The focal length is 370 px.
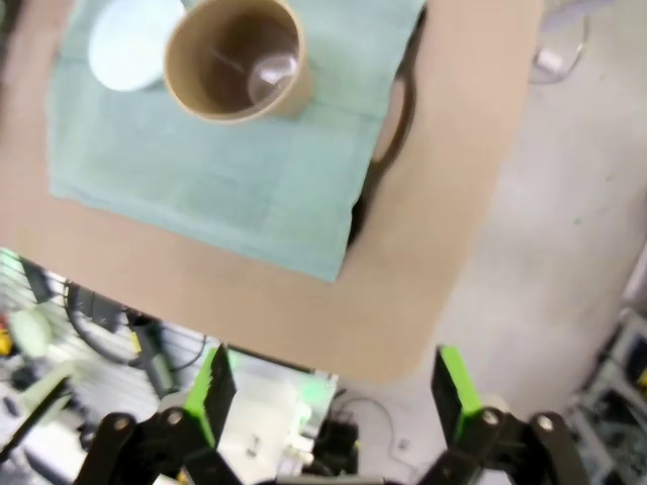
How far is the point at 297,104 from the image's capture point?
11.33 inches

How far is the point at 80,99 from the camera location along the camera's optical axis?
1.106 ft

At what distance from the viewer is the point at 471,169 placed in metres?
0.354

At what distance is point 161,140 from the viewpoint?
35.8cm

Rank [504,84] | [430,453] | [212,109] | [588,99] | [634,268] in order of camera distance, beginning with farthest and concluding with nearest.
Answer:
[430,453]
[634,268]
[588,99]
[504,84]
[212,109]

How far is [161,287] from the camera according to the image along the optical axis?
1.390 ft

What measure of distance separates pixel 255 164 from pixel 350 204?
0.105m

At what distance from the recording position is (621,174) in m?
1.132

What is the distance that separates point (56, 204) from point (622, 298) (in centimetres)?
195.6

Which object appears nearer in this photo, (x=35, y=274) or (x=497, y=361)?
(x=35, y=274)

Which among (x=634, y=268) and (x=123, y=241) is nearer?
(x=123, y=241)

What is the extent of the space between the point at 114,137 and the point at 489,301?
137.0 centimetres

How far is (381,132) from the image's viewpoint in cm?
34.4

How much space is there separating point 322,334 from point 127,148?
0.315m

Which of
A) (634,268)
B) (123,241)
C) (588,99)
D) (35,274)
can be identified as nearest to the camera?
(123,241)

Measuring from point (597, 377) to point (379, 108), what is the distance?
1.811 meters

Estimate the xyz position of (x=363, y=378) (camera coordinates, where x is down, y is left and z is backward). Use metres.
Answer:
(0.161, -0.044, -0.443)

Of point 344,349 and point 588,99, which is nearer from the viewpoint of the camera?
point 344,349

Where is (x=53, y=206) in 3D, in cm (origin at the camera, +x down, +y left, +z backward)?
(-6.0, 37.6, -40.0)

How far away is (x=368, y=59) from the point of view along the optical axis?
12.55 inches

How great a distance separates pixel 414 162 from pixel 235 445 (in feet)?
1.423

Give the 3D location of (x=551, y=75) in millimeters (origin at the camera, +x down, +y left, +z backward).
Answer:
(-648, -823, -1071)

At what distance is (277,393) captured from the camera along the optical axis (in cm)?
58.4
